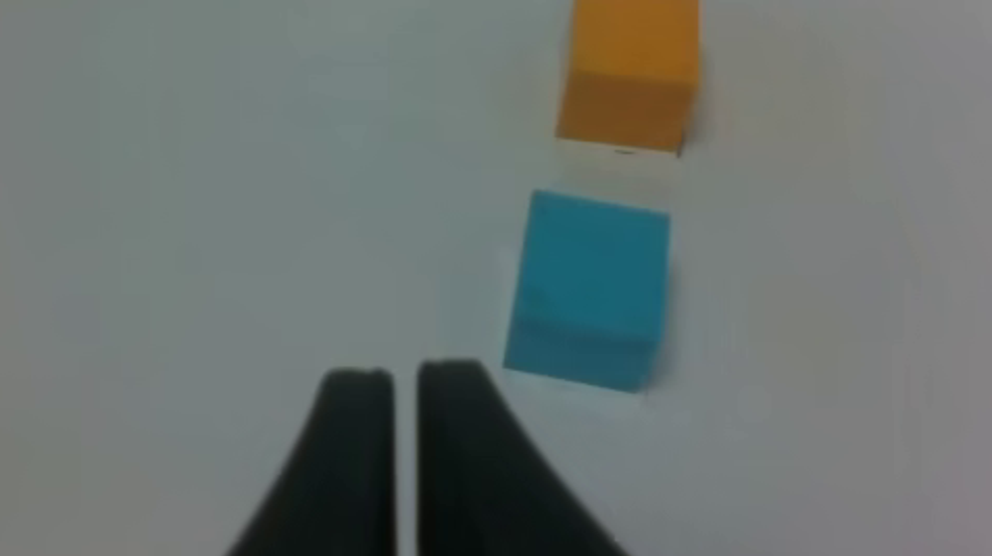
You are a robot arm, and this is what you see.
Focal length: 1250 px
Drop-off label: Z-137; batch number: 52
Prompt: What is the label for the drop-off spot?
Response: Z-137

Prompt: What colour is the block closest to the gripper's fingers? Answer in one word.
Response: Blue

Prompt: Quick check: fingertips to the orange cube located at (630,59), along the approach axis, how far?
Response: roughly 0.273 metres

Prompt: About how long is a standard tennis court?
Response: A standard tennis court is about 23.8 metres long.

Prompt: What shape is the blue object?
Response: Roughly a cube

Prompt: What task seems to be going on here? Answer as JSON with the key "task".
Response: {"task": "picking up or arranging blocks"}

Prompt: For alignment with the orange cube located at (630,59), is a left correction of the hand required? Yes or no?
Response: no

